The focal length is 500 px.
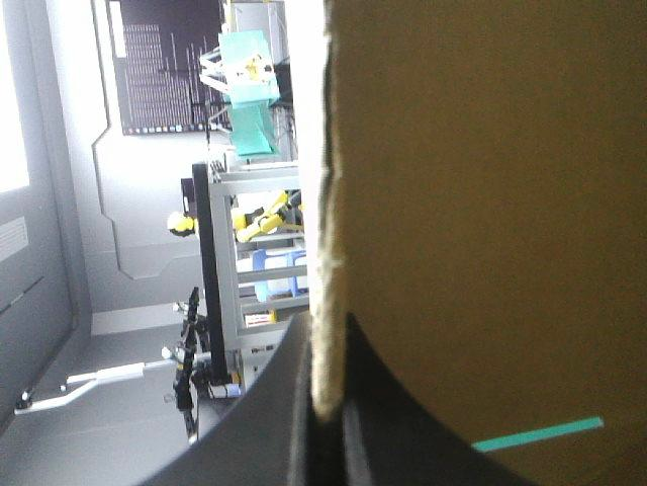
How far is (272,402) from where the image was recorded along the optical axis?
0.079 m

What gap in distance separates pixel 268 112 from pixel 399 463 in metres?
2.976

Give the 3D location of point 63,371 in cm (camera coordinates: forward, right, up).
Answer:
(462.2, -234.4, -140.0)

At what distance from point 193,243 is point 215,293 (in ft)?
10.873

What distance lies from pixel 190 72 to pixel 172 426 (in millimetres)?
2994

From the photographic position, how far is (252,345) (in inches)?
77.22

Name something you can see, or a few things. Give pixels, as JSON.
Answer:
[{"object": "board", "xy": [485, 203]}]

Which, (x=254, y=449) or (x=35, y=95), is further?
(x=35, y=95)

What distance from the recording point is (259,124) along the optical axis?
9.621ft

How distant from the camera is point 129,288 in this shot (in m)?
5.145

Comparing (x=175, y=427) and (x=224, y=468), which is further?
(x=175, y=427)

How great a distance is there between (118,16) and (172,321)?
2966 millimetres

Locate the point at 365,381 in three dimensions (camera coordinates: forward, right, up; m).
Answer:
(0.085, 0.008, -0.028)

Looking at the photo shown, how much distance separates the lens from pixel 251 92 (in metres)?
2.859

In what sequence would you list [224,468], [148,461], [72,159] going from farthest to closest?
[72,159], [148,461], [224,468]

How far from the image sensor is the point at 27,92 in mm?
4402

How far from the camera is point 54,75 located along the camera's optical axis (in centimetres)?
450.0

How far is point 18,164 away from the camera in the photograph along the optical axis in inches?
167.76
